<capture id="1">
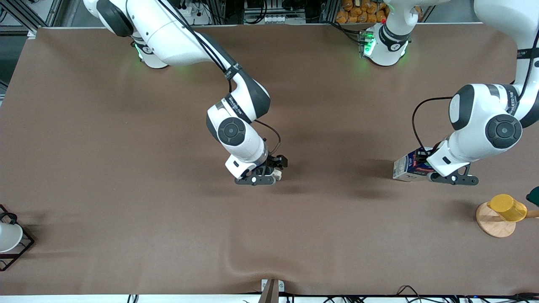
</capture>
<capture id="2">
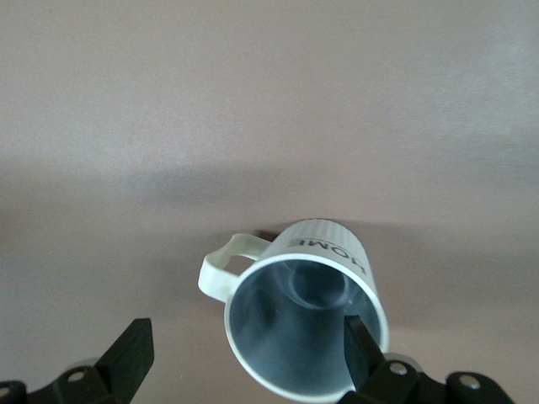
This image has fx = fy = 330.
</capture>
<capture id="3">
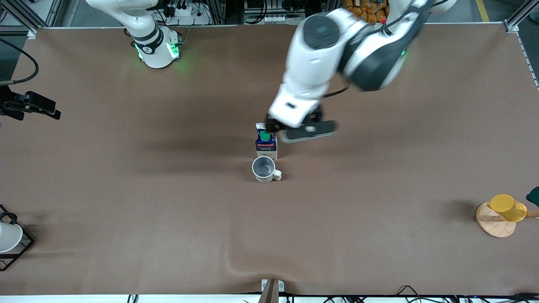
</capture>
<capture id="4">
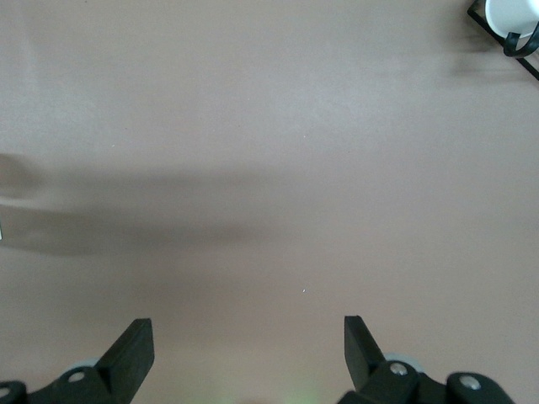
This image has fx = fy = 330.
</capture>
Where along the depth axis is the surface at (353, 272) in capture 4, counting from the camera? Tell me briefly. Somewhere near 24 inches.
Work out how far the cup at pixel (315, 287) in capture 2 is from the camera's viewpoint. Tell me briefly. Around 10 inches.
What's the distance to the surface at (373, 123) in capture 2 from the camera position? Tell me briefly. Somewhere near 9 inches.
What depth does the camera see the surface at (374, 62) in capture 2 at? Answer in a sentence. The depth is 9 inches.
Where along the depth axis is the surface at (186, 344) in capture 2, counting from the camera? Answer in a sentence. That's 12 inches.
